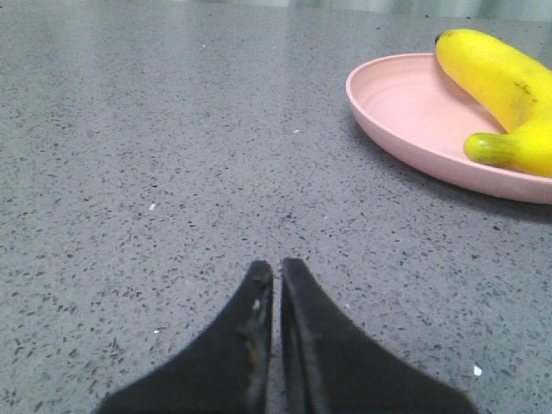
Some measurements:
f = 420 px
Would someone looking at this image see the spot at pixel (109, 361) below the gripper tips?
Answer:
yes
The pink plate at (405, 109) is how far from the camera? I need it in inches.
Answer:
12.9 inches
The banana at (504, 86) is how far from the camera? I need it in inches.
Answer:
11.2 inches
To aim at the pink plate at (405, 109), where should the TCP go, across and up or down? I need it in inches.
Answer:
right 4.0 inches and up 0.6 inches
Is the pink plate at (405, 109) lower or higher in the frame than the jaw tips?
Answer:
higher
